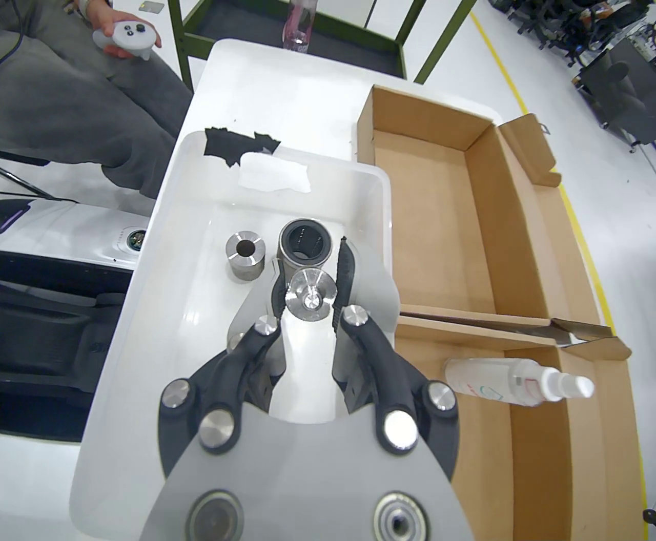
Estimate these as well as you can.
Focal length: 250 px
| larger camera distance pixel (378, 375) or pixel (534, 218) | Pixel (534, 218). |
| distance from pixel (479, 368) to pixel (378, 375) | 23.1 cm. |
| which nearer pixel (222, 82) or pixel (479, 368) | Pixel (479, 368). |
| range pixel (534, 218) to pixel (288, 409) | 42.7 cm. |
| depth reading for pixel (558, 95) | 221.7 cm. |
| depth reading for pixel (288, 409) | 24.6 cm. |
